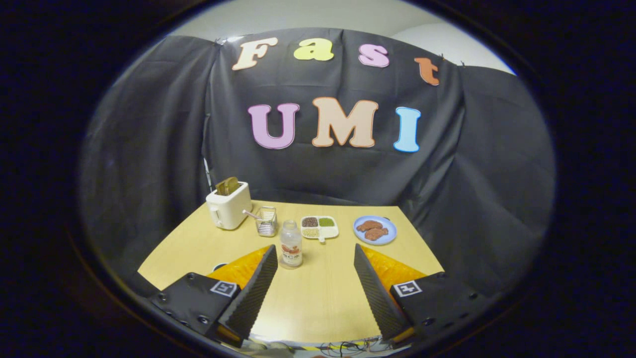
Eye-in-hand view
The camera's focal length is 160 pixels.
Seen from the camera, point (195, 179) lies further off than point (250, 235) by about 264 mm.
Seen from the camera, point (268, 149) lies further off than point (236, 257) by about 422 mm.
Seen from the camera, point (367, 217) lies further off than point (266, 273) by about 599 mm.
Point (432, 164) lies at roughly 778 mm from the camera.
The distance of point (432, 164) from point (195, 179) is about 1477 mm.
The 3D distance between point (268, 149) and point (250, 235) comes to 544 mm.
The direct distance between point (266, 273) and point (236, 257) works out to 469 mm.
